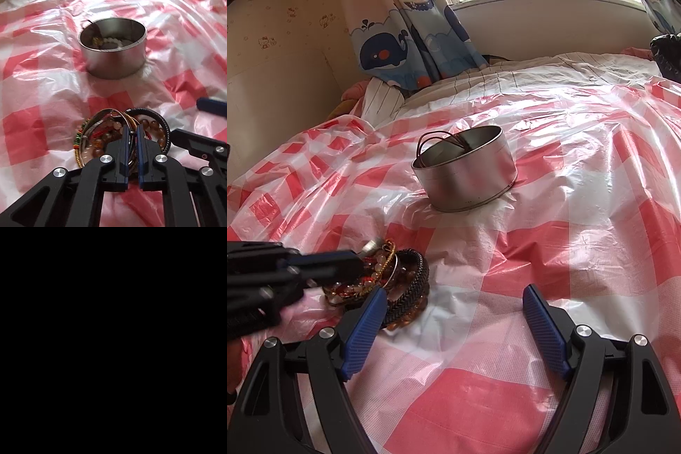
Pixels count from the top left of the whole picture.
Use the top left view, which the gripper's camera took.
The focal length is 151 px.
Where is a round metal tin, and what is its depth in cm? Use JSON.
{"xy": [114, 56], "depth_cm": 18.0}
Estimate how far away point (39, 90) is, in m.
0.15
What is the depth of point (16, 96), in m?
0.14
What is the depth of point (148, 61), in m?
0.23
